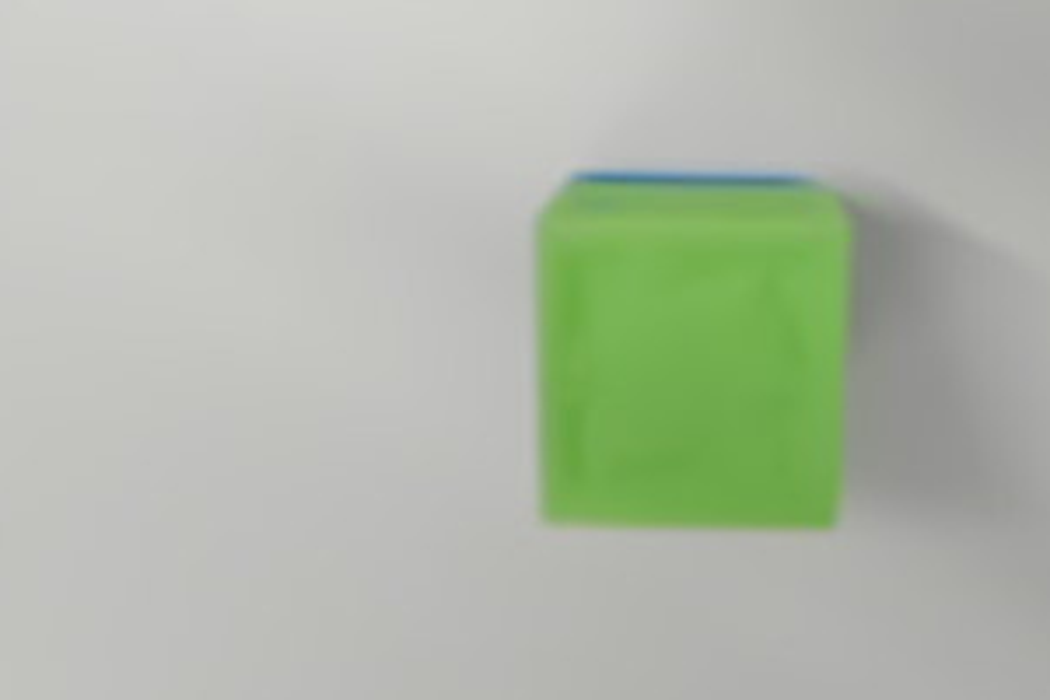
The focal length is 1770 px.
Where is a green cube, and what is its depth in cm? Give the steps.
Position in the image: (694, 292)
Endpoints: (541, 348), (842, 354)
Size in the image = sqrt((842 - 541)^2 + (354 - 348)^2) = 301 px
Physical size ≈ 5.2 cm
Depth = focal length * physical size / size in the image = 1770 * 5.2 / 301 = 30.6 cm
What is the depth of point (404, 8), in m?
0.391
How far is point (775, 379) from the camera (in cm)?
31.0
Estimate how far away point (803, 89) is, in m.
0.395
